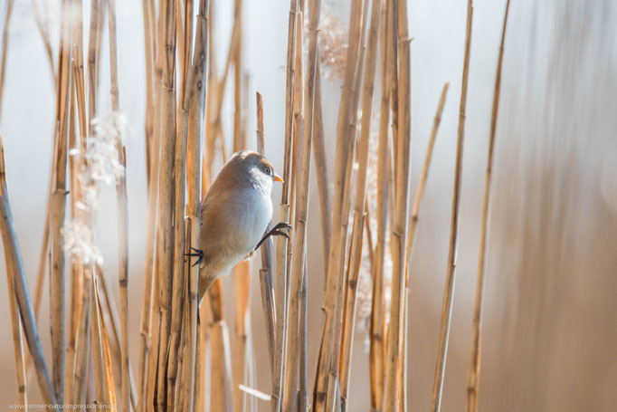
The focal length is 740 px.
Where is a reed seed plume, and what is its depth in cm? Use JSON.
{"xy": [332, 45], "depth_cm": 40.8}
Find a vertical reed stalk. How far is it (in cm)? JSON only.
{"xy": [266, 252], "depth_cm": 39.2}
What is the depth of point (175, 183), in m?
0.34
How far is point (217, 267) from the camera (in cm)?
39.8
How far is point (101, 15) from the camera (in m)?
0.36
